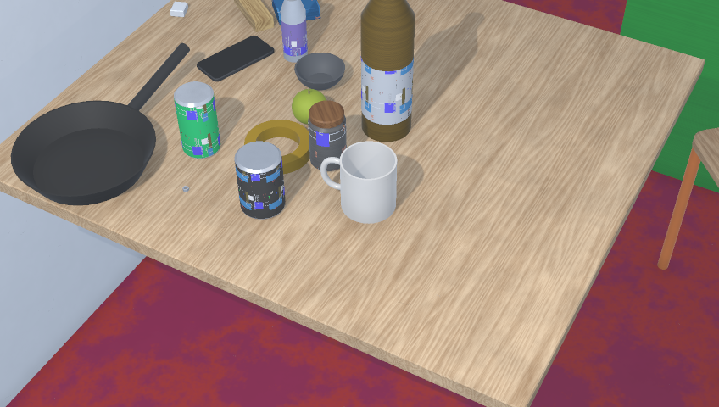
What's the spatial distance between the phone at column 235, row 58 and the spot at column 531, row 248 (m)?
0.70 m.
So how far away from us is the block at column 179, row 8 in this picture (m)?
2.06 m.
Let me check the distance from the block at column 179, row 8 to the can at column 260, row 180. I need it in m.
0.62 m.
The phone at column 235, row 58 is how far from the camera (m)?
1.96 m.
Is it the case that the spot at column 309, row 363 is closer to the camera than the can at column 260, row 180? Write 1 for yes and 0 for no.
0
